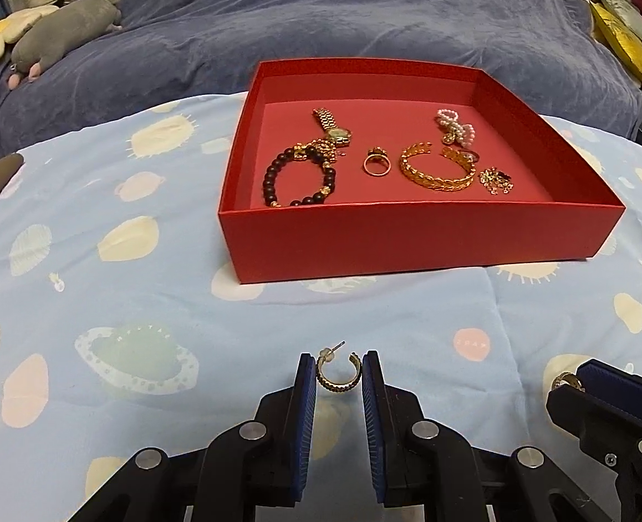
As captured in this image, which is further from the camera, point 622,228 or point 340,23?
point 340,23

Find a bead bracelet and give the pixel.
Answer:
(299,180)

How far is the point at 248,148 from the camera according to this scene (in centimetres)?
23.0

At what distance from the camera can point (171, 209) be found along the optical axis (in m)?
0.220

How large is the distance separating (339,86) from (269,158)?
13.2 cm

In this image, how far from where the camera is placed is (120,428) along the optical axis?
124 millimetres

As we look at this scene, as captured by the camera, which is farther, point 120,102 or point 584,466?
point 120,102

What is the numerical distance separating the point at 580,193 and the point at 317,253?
19.9cm

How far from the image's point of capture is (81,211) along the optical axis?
0.223 metres

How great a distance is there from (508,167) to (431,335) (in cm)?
19.0

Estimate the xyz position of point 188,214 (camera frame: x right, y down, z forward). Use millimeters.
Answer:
(-89, -32, 216)

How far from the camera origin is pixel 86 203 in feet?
0.748

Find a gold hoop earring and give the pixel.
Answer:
(337, 379)

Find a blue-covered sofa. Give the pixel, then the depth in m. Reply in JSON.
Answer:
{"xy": [312, 8], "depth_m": 0.768}

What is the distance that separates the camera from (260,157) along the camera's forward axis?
10.28 inches

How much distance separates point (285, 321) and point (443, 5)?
117.1 centimetres

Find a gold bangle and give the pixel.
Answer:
(437, 171)

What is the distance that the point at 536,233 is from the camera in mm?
168

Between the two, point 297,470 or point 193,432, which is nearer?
point 297,470

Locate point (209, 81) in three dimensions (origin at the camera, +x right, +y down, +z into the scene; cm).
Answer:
(-25.8, -41.0, 68.3)

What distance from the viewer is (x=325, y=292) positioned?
177mm

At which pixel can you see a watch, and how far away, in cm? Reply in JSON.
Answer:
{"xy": [335, 130], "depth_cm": 27.9}

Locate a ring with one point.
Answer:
(376,164)
